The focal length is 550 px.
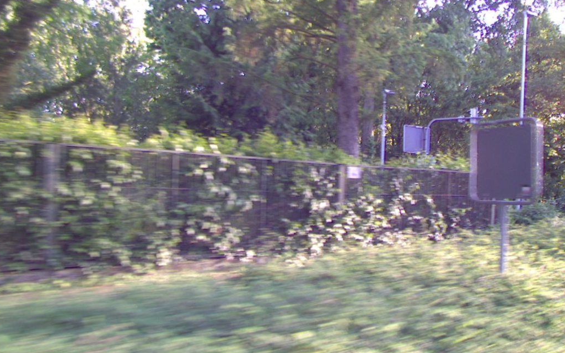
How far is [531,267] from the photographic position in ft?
16.3

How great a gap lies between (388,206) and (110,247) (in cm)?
556

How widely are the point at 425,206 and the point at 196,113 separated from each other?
9069mm

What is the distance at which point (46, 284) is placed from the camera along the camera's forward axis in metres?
6.66

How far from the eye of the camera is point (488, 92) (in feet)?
147

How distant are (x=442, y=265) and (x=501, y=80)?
42.8m

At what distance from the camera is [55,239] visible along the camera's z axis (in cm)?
698

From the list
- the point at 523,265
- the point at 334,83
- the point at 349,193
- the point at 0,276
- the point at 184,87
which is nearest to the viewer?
the point at 523,265

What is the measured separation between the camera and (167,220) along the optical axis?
306 inches

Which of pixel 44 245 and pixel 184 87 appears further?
pixel 184 87

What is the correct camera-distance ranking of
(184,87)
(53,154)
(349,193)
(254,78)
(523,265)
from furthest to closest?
(184,87) > (254,78) > (349,193) > (53,154) > (523,265)

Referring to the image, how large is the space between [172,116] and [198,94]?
4.79 feet

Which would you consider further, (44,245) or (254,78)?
(254,78)

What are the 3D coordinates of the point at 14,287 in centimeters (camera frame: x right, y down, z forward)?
(-317, 126, 650)

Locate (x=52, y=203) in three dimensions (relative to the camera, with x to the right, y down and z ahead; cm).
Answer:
(-287, 33, 689)

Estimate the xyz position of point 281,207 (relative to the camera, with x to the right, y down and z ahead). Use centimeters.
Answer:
(-1, 51, 929)

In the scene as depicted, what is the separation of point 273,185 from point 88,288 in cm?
345

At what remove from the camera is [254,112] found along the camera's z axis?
19202 millimetres

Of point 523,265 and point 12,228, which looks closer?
point 523,265

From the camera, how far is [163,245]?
25.4 ft

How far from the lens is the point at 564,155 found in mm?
55169

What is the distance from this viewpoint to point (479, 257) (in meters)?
5.43

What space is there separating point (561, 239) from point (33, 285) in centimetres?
668
